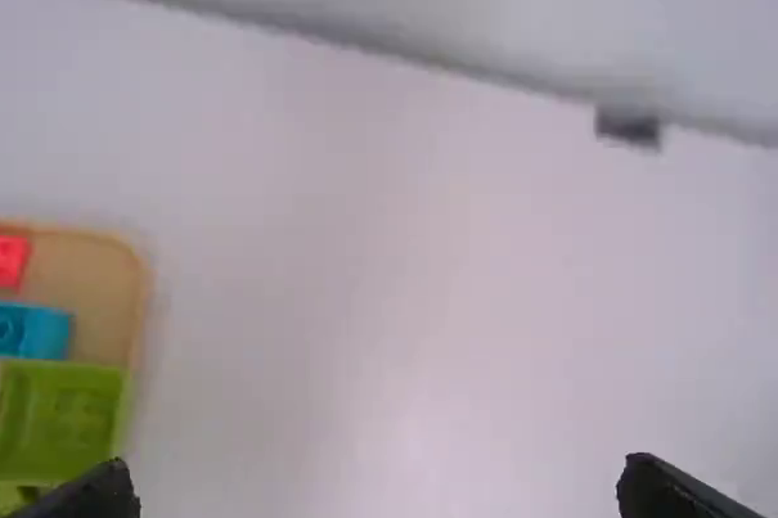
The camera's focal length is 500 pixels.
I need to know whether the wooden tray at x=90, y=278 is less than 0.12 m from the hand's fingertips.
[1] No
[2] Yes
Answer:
[1] No
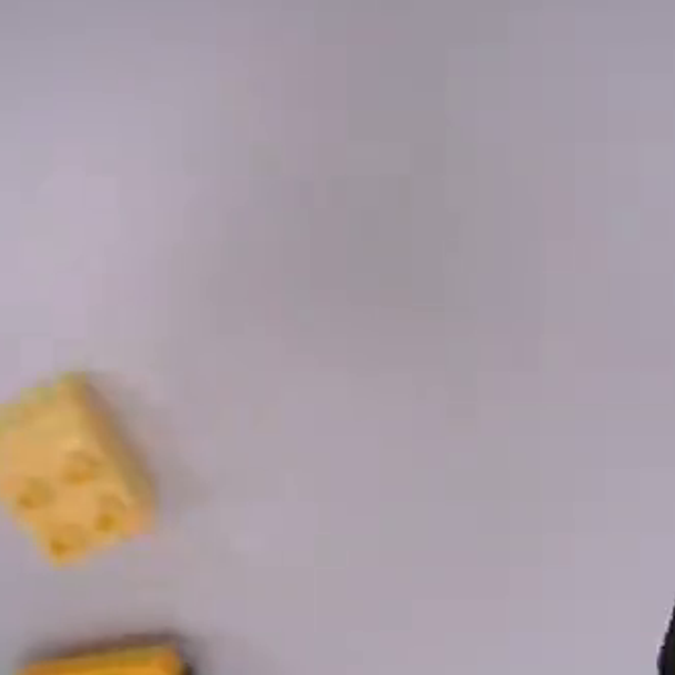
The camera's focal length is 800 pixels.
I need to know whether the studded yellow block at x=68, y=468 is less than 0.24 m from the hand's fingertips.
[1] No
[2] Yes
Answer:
[2] Yes
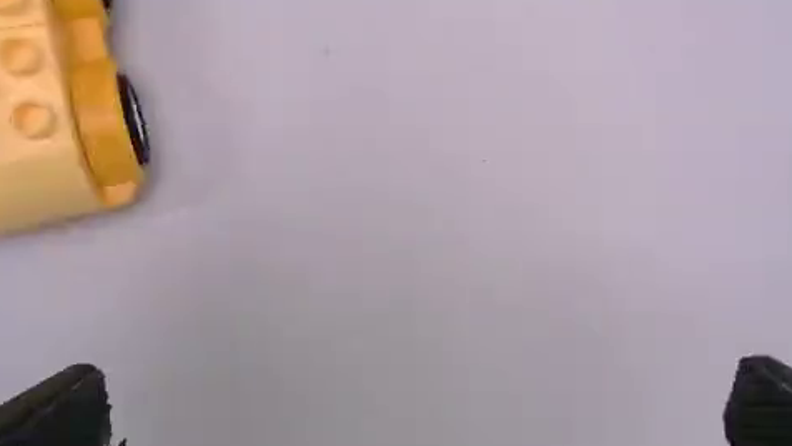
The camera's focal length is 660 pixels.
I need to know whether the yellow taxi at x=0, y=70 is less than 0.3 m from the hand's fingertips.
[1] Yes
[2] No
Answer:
[1] Yes
